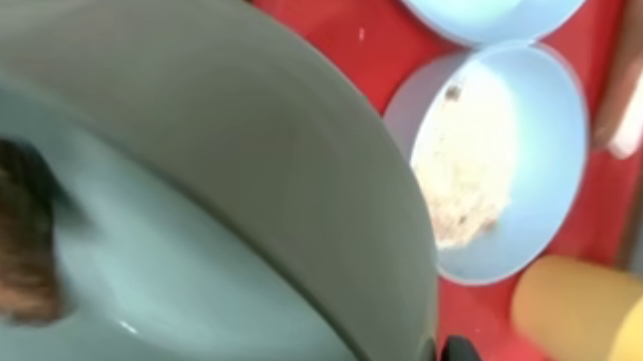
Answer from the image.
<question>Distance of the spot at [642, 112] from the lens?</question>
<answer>396 millimetres.</answer>
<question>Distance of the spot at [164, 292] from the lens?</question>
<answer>144 millimetres.</answer>
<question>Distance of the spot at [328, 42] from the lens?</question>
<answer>288 millimetres.</answer>
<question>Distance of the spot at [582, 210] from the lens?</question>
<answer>406 millimetres.</answer>
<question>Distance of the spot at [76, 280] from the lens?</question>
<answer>143 millimetres.</answer>
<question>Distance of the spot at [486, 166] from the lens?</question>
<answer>347 millimetres.</answer>
